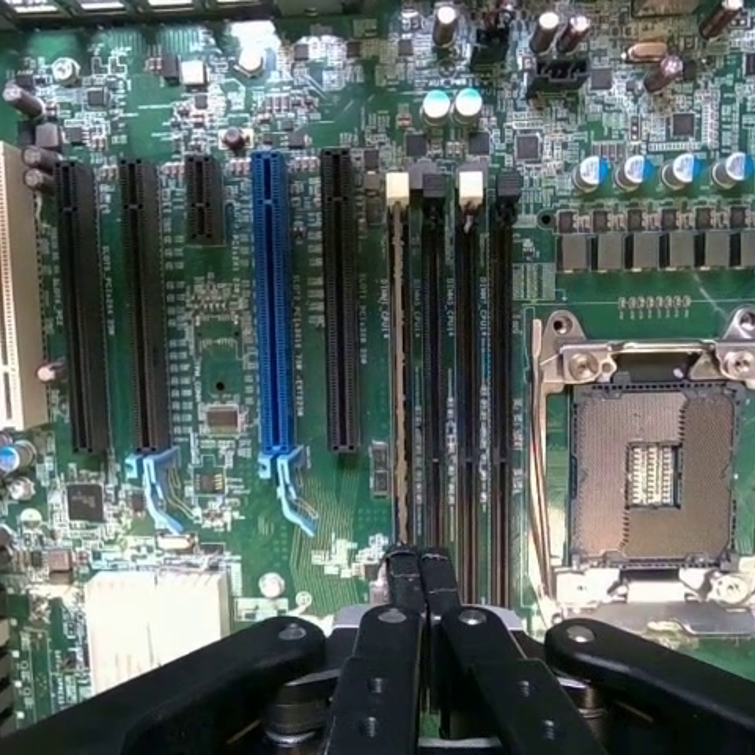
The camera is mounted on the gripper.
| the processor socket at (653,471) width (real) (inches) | 1.9 |
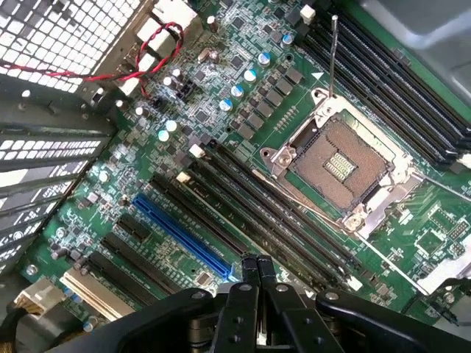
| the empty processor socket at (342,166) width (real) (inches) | 2.3 |
